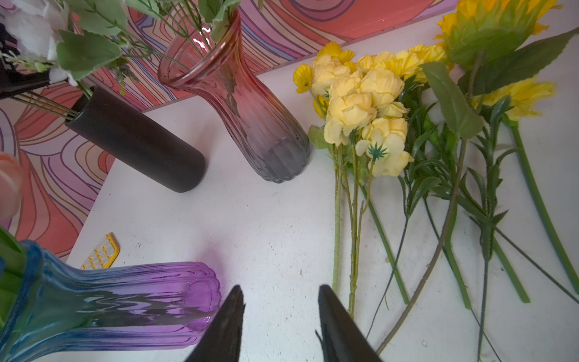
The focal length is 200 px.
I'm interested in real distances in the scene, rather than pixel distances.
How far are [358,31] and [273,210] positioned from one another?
389 millimetres

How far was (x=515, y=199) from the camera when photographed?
21.5 centimetres

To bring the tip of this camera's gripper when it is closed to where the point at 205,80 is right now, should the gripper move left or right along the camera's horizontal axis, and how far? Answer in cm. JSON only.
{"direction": "left", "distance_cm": 7.0}

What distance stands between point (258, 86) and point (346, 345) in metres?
0.242

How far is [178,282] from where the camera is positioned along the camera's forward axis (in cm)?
27.3

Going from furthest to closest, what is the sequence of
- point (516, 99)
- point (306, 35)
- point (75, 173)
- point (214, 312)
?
point (75, 173) > point (306, 35) > point (214, 312) > point (516, 99)

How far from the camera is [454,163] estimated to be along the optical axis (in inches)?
9.49

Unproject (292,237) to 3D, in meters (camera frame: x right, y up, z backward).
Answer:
(0.020, -0.081, -0.306)

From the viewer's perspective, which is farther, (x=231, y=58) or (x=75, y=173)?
(x=75, y=173)

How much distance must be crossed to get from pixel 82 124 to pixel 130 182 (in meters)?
0.320

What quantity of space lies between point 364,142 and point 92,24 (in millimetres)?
295

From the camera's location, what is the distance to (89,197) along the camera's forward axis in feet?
2.178

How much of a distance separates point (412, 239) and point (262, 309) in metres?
0.214

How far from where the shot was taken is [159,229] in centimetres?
44.6

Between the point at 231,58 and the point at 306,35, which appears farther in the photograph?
the point at 306,35

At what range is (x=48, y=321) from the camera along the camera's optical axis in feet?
0.508

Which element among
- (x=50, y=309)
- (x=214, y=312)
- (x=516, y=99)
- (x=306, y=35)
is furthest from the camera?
(x=306, y=35)

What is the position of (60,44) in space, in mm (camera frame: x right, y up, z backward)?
(-182, 105, -168)

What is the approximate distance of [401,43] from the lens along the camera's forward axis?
0.364 m

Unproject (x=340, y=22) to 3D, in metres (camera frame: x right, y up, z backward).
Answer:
(0.126, 0.305, -0.420)

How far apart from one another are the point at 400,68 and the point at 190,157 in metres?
0.390

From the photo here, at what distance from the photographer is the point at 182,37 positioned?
0.220 metres

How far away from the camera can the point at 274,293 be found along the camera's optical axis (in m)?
0.286

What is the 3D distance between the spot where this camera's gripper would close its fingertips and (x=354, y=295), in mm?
189

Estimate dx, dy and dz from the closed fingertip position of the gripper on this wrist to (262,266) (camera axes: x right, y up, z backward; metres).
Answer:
(-0.027, -0.072, -0.214)

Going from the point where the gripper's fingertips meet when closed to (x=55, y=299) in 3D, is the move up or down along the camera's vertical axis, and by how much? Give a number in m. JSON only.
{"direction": "down", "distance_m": 0.038}
